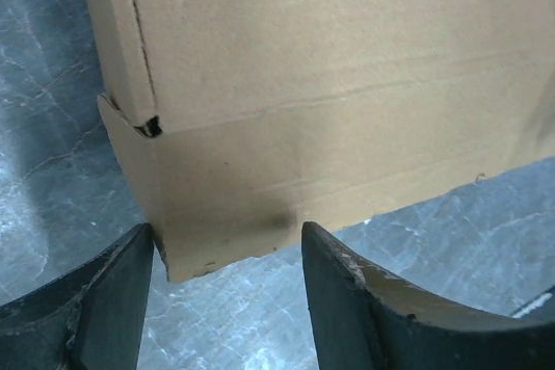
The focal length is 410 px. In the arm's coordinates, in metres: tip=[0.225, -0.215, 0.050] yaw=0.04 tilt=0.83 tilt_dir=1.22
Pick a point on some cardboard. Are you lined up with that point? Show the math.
Cardboard: at (332, 79)
Going straight down, the gripper lands at: (222, 232)
Offset right in the image ≈ 0.026 m
Offset up in the image ≈ 0.053 m
Image right, in the arm's axes = (cos(yaw), sin(yaw)) = (cos(0.04), sin(0.04)) = (0.999, 0.040)
Image up, in the arm's axes = (-sin(yaw), cos(yaw)) = (-0.040, 0.999)
Move = offset right × image right + offset up × image up = 0.026 × (0.999, 0.040) + 0.053 × (-0.040, 0.999) = (0.024, 0.054) m
Target = tip + move = (0.225, -0.215) + (0.024, 0.054) = (0.249, -0.161) m
Distance to move = √(0.024² + 0.054²) = 0.059 m
Lined up (within 0.02 m)? 0.059 ≥ 0.02, so no
